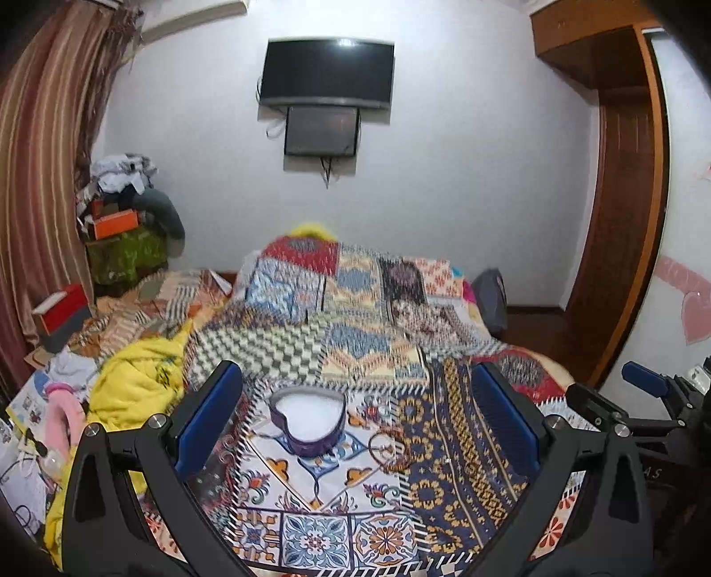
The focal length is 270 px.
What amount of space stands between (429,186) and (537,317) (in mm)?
1395

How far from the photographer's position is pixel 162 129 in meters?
1.214

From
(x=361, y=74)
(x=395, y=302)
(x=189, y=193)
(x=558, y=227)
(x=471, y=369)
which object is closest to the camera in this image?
(x=471, y=369)

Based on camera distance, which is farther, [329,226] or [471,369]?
[329,226]

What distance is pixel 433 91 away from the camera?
4.147ft

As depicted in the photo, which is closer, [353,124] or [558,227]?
[353,124]

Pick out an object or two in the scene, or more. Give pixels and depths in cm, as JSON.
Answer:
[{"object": "patchwork bedspread", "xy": [356, 337], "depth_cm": 47.8}, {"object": "mounted TV", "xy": [327, 73], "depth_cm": 114.9}, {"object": "purple heart-shaped box", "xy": [309, 420], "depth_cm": 30.4}]

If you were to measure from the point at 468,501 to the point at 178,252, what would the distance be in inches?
77.13

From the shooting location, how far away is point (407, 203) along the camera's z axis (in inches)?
60.96

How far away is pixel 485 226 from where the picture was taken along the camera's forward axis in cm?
162.0

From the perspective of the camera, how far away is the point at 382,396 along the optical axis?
0.381m

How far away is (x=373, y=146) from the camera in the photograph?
55.17 inches

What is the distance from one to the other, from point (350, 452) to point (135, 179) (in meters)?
1.683

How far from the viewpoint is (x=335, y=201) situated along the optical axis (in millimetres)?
1525

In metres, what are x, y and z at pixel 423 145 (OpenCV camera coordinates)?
(0.387, -0.819, 1.406)

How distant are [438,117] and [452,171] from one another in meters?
0.344

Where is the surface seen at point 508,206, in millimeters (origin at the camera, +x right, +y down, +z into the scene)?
(1014, -532, 1568)

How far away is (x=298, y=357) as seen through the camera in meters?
0.422
